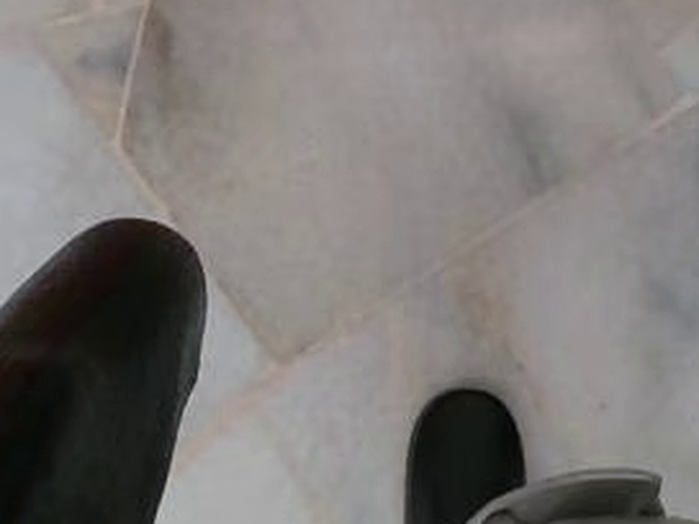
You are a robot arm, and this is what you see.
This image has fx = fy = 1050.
pixel <435, 440> depth from viewpoint - 61.4 centimeters
real distance pixel <109, 291> to pixel <620, 155> - 58.9 centimeters
sensor-to-pixel <309, 98> distance - 65.2 centimeters
farther of pixel <109, 291> and pixel <471, 127> - pixel <471, 127>
pixel <620, 155> distance from lens - 64.3 centimeters
pixel <471, 96> camera depth - 64.9 centimeters
pixel <684, 178> depth (from camera) - 64.0 centimeters
